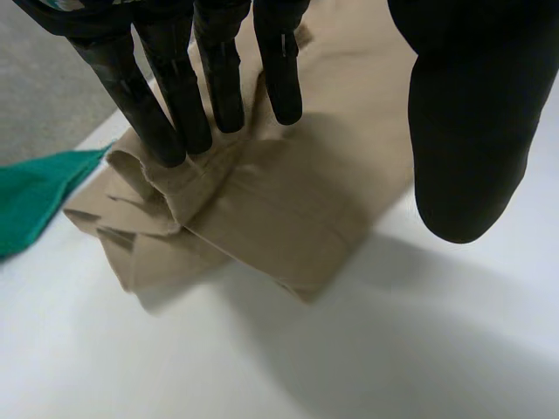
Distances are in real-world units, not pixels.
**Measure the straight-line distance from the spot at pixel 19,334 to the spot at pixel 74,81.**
Estimated: 45.9 centimetres.

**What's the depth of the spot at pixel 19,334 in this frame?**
Roughly 25.3 centimetres from the viewpoint.

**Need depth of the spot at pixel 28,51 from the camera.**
Roughly 51.3 centimetres.

